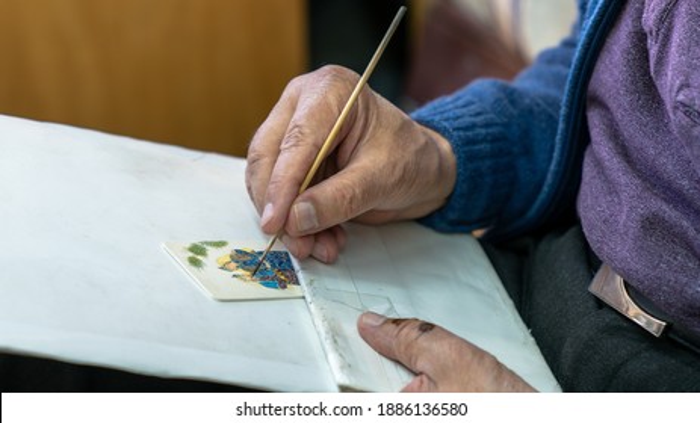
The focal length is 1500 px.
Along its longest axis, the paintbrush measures 16.8 cm.
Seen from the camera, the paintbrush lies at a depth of 81.8 cm.
